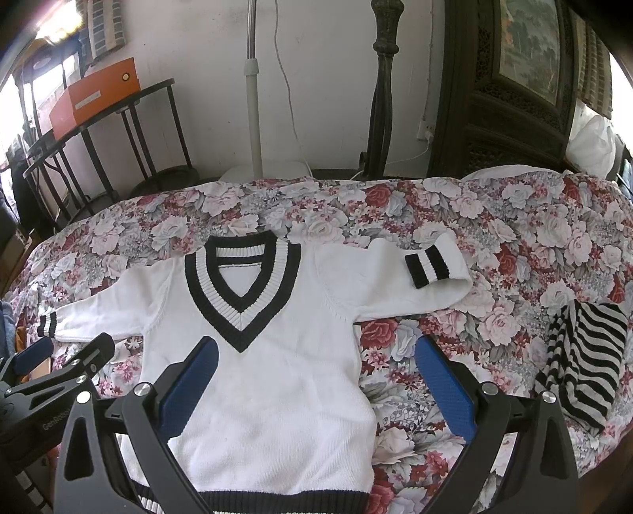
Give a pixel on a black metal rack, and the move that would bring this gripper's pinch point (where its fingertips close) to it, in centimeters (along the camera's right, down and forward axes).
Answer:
[131, 138], offset (-76.4, -56.6, 53.5)

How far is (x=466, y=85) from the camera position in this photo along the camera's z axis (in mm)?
450

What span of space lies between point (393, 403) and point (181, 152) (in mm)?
1054

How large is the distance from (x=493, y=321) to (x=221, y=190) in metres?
0.641

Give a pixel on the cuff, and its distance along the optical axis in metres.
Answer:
(429, 266), 0.382 metres

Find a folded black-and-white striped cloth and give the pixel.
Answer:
(582,364)

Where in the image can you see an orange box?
[95, 95]

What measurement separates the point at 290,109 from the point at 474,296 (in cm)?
81.1

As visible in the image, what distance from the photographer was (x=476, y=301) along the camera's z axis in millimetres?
361

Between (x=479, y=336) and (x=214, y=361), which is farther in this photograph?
(x=479, y=336)

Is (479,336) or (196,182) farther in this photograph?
(196,182)

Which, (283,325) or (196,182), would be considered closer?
(283,325)

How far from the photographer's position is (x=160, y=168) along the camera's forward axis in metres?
0.829

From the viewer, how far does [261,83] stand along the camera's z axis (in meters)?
0.646

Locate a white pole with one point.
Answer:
(253,103)

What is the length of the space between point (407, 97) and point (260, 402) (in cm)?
101.7

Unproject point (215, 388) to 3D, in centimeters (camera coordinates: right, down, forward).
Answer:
(-14.3, 16.7, 28.9)

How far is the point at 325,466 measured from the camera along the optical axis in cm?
17.9

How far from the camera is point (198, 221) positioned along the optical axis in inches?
19.16

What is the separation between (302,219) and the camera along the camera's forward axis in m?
0.462

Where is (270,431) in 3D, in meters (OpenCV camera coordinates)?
(-0.055, 0.190, 0.234)

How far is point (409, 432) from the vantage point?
8.78 inches
